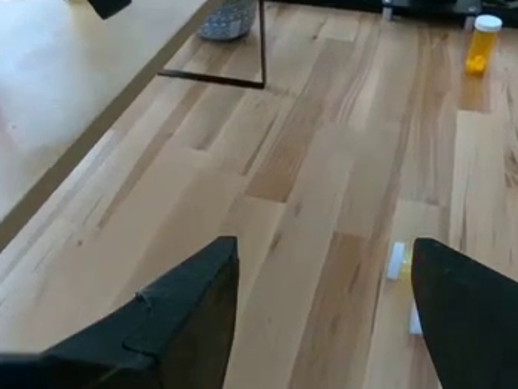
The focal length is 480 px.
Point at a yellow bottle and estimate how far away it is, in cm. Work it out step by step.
Position in the image: (487, 25)
Opposite edges: (472, 73), (491, 15)
Apparent size = √((491 − 472)² + (73 − 15)²) = 61 px
Physical size ≈ 6.4 cm
Distance from the camera = focal length × physical size / apparent size = 480 × 6.4 / 61 = 50.4 cm
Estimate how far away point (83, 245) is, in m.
0.375
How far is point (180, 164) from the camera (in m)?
0.441
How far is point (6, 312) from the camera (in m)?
0.333
